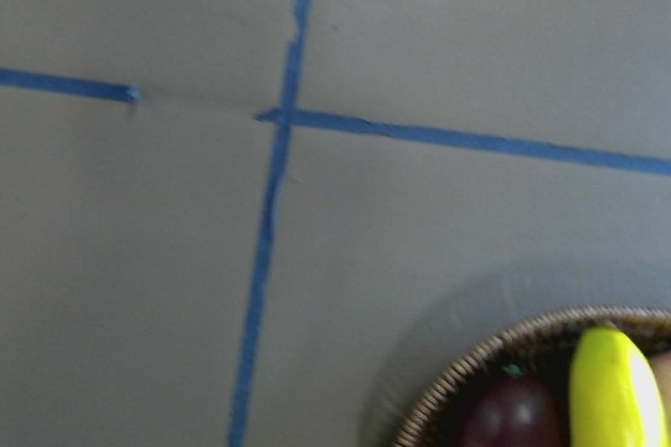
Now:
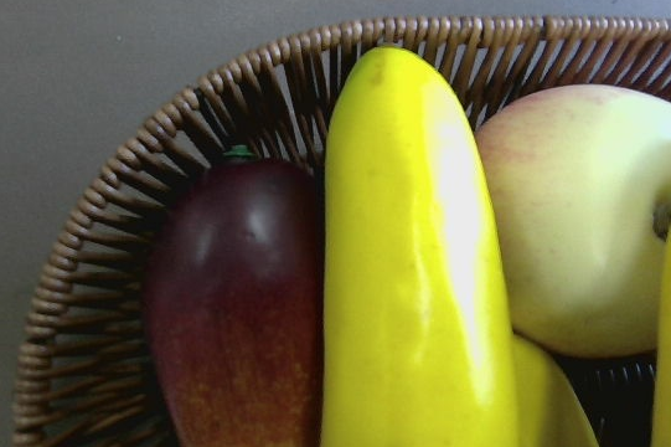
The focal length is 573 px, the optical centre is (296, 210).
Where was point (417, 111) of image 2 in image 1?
[628, 379]
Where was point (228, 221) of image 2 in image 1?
[510, 412]
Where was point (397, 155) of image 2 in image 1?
[617, 404]
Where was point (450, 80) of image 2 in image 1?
[632, 332]
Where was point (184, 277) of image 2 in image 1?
[484, 439]
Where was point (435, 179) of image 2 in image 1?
[637, 423]
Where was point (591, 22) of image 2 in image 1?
out of view
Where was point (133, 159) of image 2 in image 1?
[458, 366]
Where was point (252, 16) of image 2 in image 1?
[506, 262]
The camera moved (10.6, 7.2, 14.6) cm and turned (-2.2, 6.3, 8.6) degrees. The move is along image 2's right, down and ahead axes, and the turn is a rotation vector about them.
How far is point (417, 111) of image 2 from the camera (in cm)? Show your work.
In image 1: (628, 379)
Lens distortion: small
Corrected for the turn = (628, 379) rotated by (2.2, -6.3, -8.6) degrees = (564, 303)
Disparity in y = 303 - 111 = 192 px
Pixels from centre = 303 - 210 = 93 px
Depth = (focal length * move down - pixels from centre * move ahead) / disparity = (573 * 7.2 - 93 * 14.6) / 192 = (4125.6 - 1357.8) / 192 = 2767.8 / 192 = 14.4 cm
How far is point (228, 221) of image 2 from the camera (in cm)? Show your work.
In image 1: (510, 412)
Lens distortion: small
Corrected for the turn = (510, 412) rotated by (2.2, -6.3, -8.6) degrees = (463, 353)
Disparity in x = 463 - 228 = 235 px
Pixels from centre = 463 - 296 = 167 px
Depth = (focal length * move right - pixels from centre * move ahead) / disparity = (573 * 10.6 - 167 * 14.6) / 235 = (6073.8 - 2438.2) / 235 = 3635.6 / 235 = 15.5 cm
